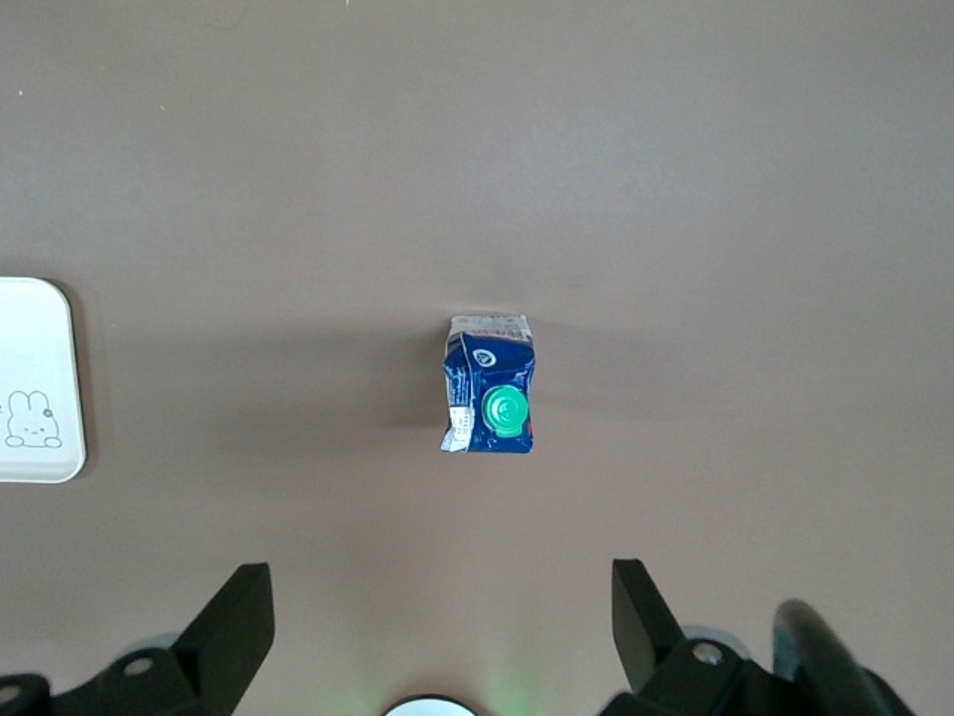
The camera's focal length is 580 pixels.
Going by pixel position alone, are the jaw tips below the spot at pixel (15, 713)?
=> no
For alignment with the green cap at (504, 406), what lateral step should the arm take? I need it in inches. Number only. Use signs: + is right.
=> 1
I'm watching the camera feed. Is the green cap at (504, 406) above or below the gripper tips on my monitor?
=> above
